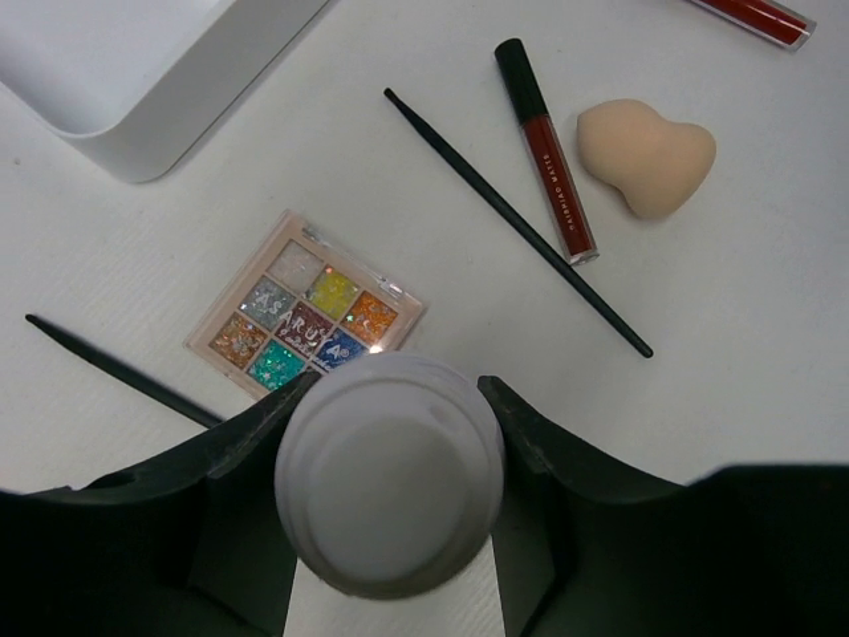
(1) If a cloth is pulled across the picture starting from the left edge, which gets covered first: the white bottle located at (x=390, y=467) or the lipstick tube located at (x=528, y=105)?
Solution: the white bottle
(2) From the camera's viewpoint, on which side of the white bottle located at (x=390, y=467) is the lipstick tube located: right or left?
Solution: right
(3) If the two objects were slid sideways until they lined up along the camera's line of sight, which would be blocked from view, the eyeshadow palette or the white bottle located at (x=390, y=467)?
Solution: the eyeshadow palette
